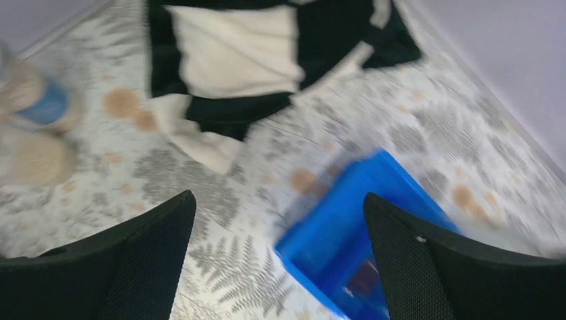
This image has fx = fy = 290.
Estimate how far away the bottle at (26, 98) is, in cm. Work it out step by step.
True size ≈ 5.7 cm
Opposite edges: (10, 121), (43, 75)
Size in pixels = √((43 − 10)² + (121 − 75)²) = 57 px
Distance = focal length × true size / size in pixels = 290 × 5.7 / 57 = 29.0 cm
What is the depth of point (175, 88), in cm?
37.9
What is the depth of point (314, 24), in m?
0.336
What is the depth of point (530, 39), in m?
0.436
